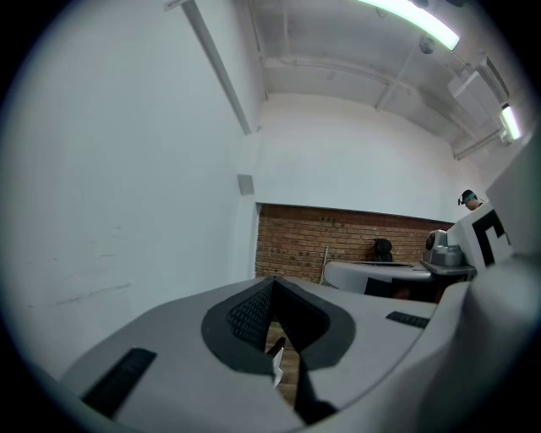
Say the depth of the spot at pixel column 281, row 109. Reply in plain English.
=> The z-distance from the camera to the spot at pixel column 281, row 109 is 138 cm.
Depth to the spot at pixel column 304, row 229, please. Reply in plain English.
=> The z-distance from the camera to the spot at pixel column 304, row 229 is 138 cm.
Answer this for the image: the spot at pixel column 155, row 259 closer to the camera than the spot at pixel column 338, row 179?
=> yep
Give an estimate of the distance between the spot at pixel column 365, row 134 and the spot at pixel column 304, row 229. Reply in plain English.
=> A string stretched from the spot at pixel column 365, row 134 to the spot at pixel column 304, row 229 would measure 145 cm.
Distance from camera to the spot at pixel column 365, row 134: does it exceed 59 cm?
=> yep
